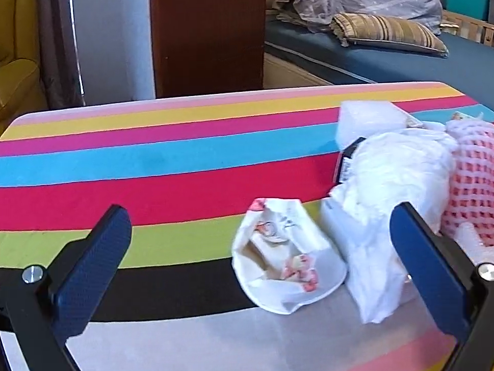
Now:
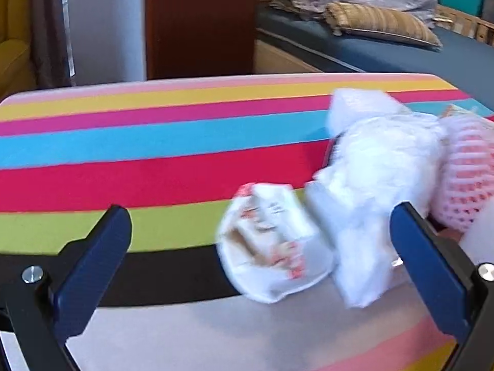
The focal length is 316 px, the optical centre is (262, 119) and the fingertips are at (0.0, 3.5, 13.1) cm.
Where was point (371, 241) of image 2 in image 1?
[384, 258]
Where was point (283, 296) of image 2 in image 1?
[296, 308]
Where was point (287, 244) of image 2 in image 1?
[299, 257]
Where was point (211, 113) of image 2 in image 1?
[220, 130]
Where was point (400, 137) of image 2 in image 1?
[410, 152]
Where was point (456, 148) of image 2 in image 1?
[464, 155]
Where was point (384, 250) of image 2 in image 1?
[396, 267]
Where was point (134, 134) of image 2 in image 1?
[144, 152]
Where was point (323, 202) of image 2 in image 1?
[336, 218]
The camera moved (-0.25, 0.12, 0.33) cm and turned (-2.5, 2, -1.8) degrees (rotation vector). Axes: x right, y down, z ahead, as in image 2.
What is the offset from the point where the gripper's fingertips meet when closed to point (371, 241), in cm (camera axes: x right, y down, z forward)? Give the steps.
Match in image 1: (384, 258)
Lens distortion: too large to triangulate
Depth by eye ≈ 14.6 cm
Right of the camera ≈ 5.6 cm
Down from the camera ≈ 6.2 cm
From the fingertips = (right, down, depth) − fingertips = (5.6, 6.2, 14.6) − (0.0, 3.5, 13.1) = (5.6, 2.7, 1.5) cm
Between the fingers? no
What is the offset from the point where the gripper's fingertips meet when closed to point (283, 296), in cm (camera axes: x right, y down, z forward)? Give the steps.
Match in image 1: (296, 308)
Lens distortion: too large to triangulate
Depth by eye ≈ 16.3 cm
Right of the camera ≈ 1.2 cm
Down from the camera ≈ 10.3 cm
From the fingertips = (right, down, depth) − fingertips = (1.2, 10.3, 16.3) − (0.0, 3.5, 13.1) = (1.2, 6.8, 3.2) cm
Between the fingers? no
